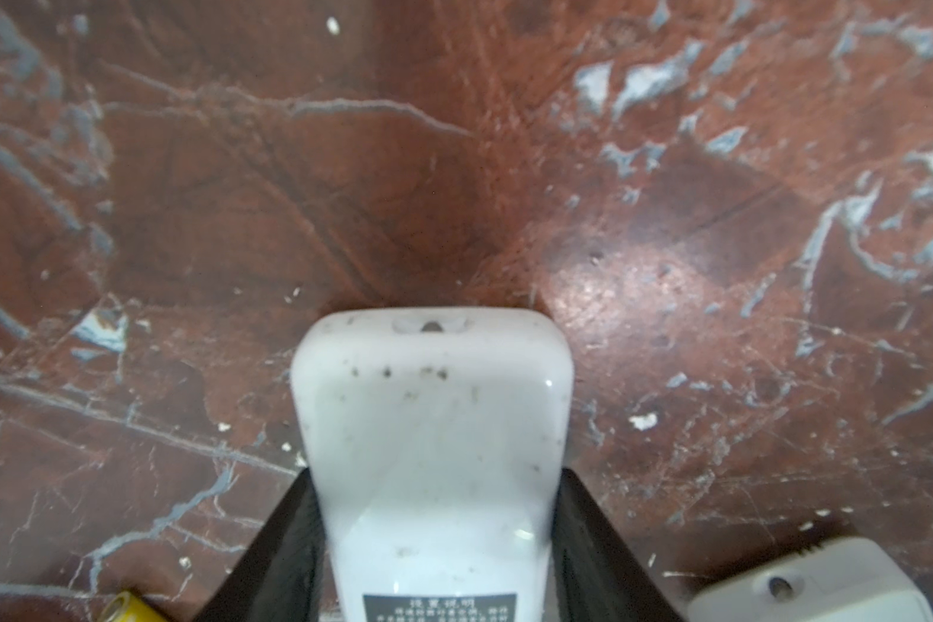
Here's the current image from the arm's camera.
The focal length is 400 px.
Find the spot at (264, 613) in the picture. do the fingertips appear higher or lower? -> Higher.
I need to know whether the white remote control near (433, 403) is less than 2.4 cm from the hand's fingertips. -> No.
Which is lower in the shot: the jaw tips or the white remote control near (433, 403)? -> The jaw tips.
